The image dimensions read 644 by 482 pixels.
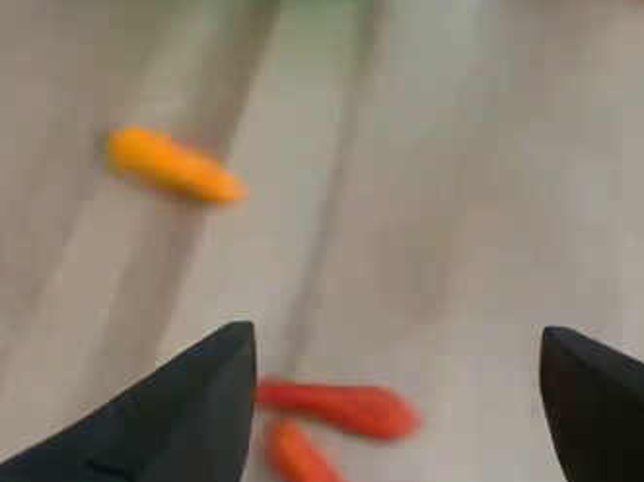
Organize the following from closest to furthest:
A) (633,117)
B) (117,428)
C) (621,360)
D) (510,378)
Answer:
(117,428) < (621,360) < (510,378) < (633,117)

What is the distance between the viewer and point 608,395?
0.083 meters

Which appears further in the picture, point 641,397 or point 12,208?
point 12,208

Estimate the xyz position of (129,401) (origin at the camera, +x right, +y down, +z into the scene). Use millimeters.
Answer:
(-22, 19, 74)

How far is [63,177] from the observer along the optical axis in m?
0.249

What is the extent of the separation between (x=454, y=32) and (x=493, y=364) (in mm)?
166

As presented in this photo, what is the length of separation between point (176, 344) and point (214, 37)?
0.490ft

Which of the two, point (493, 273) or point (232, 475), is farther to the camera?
point (493, 273)

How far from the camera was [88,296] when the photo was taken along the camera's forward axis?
22.5 centimetres

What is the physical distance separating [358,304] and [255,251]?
0.043m

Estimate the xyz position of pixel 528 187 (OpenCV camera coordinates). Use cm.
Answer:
(8.5, -2.2, 25.6)

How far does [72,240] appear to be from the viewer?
236 millimetres

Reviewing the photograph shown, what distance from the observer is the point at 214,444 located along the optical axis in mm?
82

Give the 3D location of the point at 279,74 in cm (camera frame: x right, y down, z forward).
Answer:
(-1.9, -7.4, 28.1)

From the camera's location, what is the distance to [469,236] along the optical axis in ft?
0.796

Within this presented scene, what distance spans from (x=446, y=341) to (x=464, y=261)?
34 mm

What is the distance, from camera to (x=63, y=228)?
0.780 ft

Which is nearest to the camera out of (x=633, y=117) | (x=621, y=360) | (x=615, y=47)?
(x=621, y=360)

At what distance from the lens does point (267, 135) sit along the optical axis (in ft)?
0.866

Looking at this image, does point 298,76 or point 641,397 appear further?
point 298,76

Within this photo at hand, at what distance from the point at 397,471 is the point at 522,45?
0.678 ft

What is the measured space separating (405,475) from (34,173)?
179 millimetres

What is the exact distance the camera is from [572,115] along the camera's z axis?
276 millimetres
